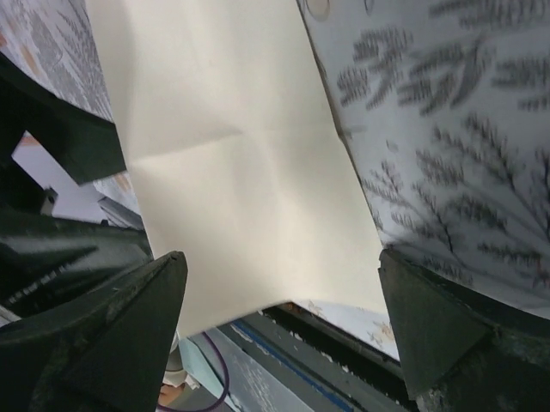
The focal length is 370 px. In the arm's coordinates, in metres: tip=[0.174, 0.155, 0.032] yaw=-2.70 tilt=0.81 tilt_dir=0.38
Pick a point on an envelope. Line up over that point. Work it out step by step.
Envelope: at (253, 203)
Spot straight below the gripper: (333, 216)
Error right in the picture ≈ -0.043 m
Error up in the picture ≈ -0.016 m (as if seen from straight overhead; perspective puts the point's pixel above the landing spot)
Picture right, in the arm's axes = (cos(yaw), sin(yaw)) = (cos(-2.70), sin(-2.70)) = (-0.904, -0.427)
Picture up, in the arm's axes = (-sin(yaw), cos(yaw)) = (0.427, -0.904)
Move = error right * picture right + error up * picture up = -0.043 * (-0.904, -0.427) + (-0.016) * (0.427, -0.904) = (0.032, 0.033) m
Target = tip + move = (0.174, 0.155) + (0.032, 0.033) = (0.206, 0.188) m
Distance to move = sqrt(0.032^2 + 0.033^2) = 0.046 m
Already lined up (within 0.02 m)? 0.046 >= 0.02, so no
